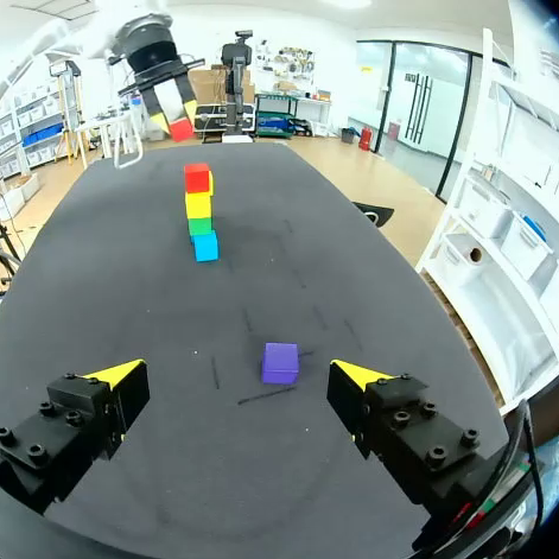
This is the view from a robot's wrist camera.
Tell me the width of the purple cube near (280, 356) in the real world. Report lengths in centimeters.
3.1 centimeters.
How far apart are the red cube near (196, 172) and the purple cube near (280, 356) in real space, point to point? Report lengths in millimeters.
228 millimeters.
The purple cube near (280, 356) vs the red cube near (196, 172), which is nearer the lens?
The purple cube.
